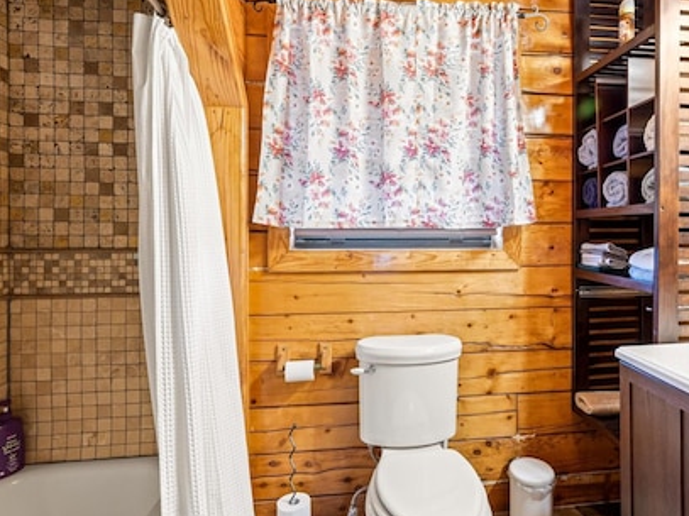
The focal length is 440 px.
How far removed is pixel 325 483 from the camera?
195cm

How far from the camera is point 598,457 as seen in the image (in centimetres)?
190

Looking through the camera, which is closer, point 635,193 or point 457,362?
point 635,193

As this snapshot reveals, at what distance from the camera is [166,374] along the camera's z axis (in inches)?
49.4

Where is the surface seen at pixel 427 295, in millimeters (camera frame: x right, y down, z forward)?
(370, 158, 1878)

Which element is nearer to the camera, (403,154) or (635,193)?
(635,193)

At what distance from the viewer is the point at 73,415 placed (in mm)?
1877

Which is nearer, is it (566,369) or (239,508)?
(239,508)

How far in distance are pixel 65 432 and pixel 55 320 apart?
0.42 meters

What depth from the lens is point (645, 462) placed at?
1205mm

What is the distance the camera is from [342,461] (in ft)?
6.38

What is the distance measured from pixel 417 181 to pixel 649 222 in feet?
3.29

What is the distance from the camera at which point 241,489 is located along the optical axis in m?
1.58

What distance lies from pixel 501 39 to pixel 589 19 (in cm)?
45

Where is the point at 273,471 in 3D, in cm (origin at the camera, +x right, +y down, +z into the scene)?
(-27, 88, 197)

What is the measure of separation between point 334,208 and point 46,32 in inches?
47.9

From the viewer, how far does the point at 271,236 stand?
6.19 ft

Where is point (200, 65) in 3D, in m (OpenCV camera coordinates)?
(-0.49, -0.68, 1.63)

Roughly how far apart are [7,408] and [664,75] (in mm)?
2543

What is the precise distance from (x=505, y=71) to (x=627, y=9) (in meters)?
0.49

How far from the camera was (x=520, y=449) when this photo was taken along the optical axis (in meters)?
1.91
